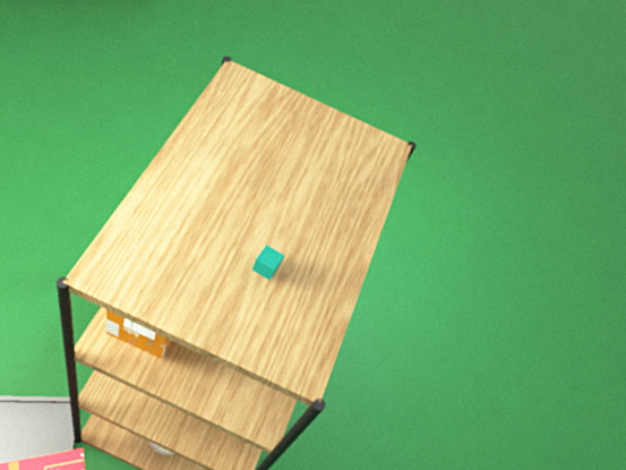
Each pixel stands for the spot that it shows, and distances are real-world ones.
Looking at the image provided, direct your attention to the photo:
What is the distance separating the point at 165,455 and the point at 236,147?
48.8 centimetres

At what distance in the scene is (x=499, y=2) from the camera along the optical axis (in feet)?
6.19

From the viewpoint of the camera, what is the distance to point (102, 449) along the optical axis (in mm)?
838

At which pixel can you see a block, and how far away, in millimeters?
(267, 262), 538 millimeters

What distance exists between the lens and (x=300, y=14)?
157.8cm

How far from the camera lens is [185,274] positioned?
0.53m

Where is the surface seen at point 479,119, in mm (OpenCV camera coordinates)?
(405, -283, 1537)

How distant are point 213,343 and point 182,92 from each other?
91.5 cm

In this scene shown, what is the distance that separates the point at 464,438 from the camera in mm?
1030

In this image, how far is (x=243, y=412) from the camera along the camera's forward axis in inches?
24.65

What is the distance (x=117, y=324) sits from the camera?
604mm

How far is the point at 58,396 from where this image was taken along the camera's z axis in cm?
86.1

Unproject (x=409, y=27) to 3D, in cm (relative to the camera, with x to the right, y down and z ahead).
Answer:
(25.5, -55.8, 167.9)

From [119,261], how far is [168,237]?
0.165 ft
